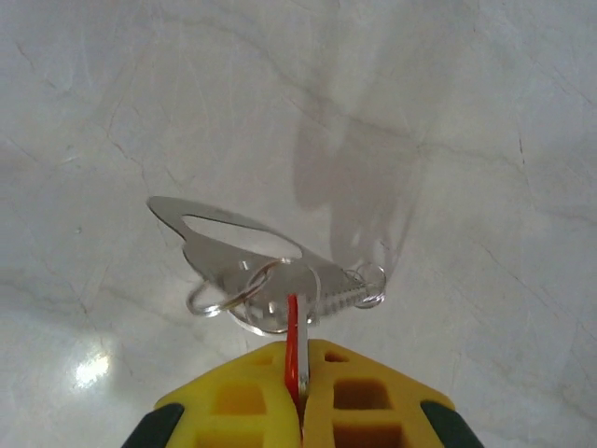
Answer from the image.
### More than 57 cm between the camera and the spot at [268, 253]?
no

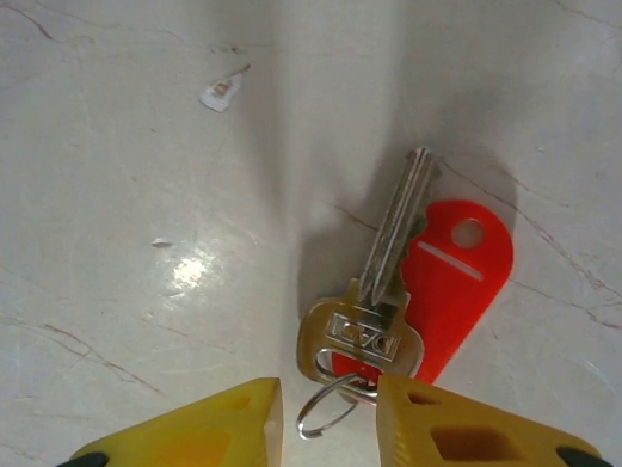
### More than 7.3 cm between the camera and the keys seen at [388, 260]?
yes

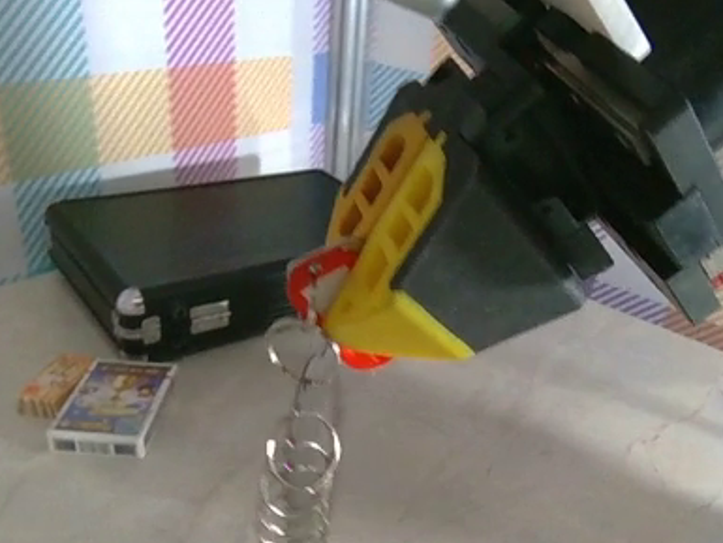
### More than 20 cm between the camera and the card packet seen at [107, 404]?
yes

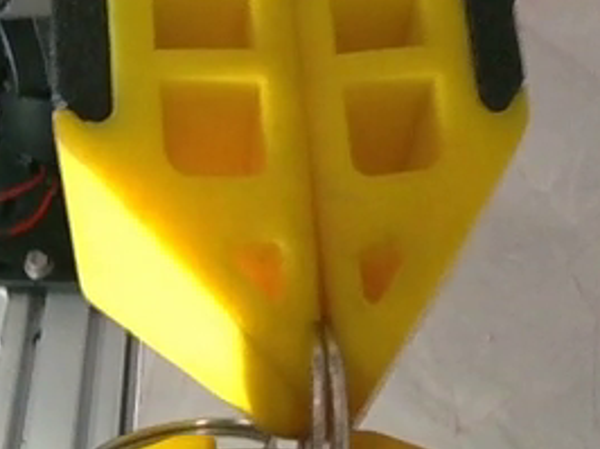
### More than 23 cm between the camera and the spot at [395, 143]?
no

